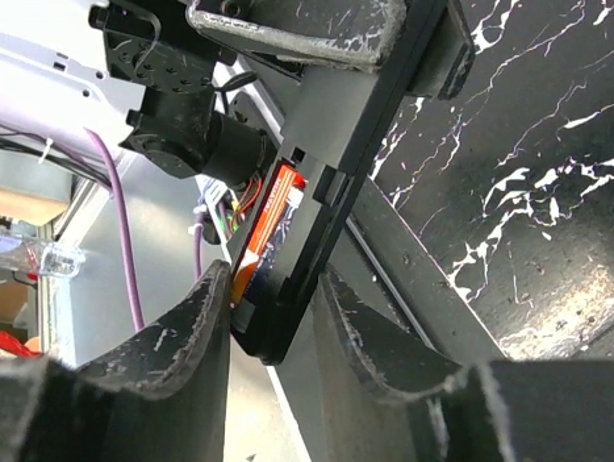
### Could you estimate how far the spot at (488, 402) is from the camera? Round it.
3 cm

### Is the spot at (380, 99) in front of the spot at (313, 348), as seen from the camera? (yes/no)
yes

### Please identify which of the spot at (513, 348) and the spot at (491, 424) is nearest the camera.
the spot at (491, 424)

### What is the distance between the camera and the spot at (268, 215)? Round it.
14 cm

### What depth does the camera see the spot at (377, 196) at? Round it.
41 cm

